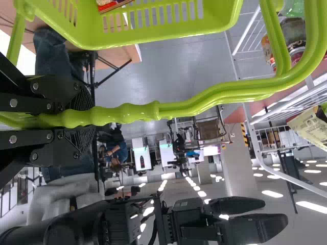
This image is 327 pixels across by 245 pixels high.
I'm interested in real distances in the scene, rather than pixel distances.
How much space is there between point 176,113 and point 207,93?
0.027m

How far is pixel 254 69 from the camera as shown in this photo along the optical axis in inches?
99.96

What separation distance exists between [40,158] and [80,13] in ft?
0.927

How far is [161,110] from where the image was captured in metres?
0.153

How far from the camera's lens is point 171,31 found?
35.5cm

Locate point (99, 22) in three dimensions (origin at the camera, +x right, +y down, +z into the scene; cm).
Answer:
(-12.0, -18.4, 37.5)

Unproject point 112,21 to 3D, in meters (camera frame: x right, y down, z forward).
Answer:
(-0.096, -0.189, 0.380)

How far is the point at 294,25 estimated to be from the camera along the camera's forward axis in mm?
550

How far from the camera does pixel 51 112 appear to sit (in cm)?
15.1

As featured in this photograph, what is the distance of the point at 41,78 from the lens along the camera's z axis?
146 mm

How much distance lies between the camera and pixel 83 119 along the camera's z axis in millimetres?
151

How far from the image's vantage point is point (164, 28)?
0.358 m

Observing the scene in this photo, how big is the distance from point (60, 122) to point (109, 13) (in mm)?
302

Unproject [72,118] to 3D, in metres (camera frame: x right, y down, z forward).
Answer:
(-0.068, -0.001, 0.151)

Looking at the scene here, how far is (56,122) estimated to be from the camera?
0.151m
